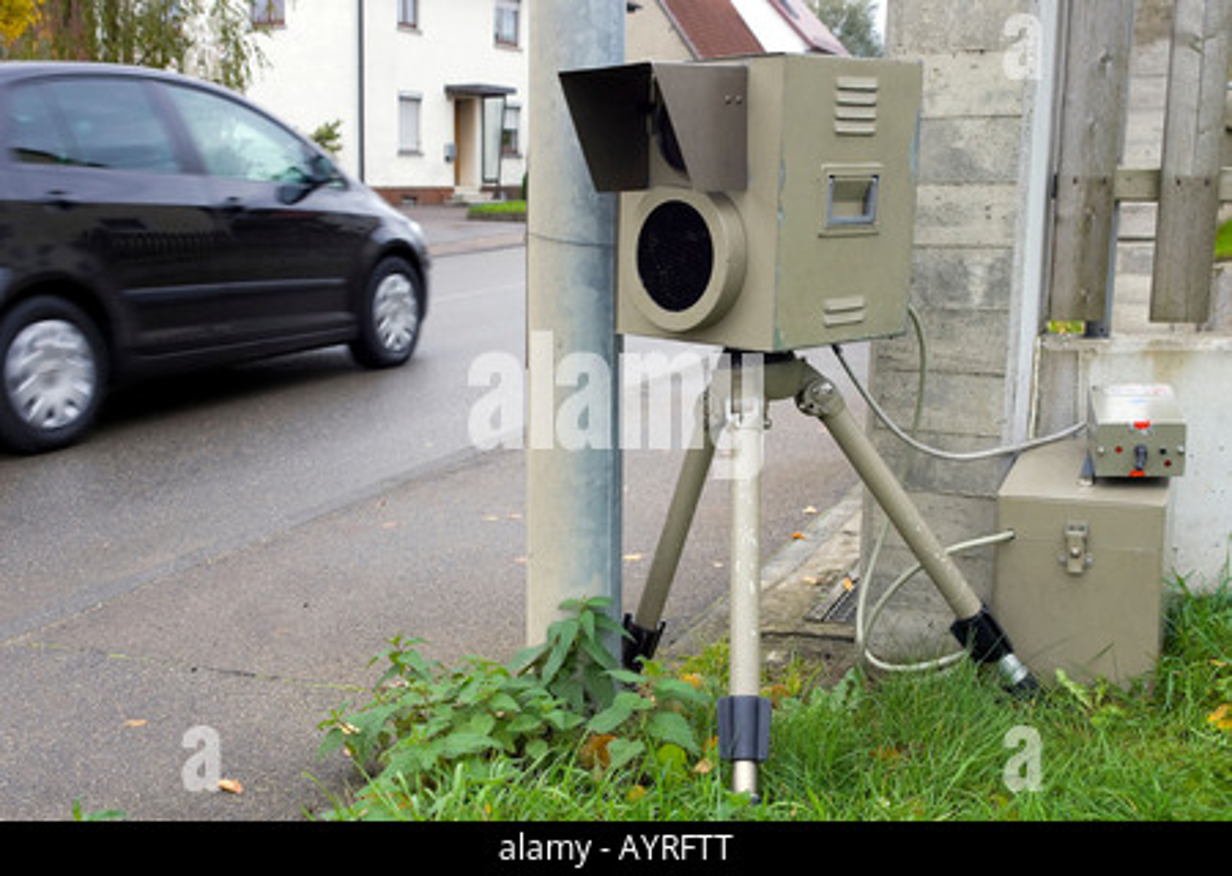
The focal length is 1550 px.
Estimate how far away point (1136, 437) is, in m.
4.023
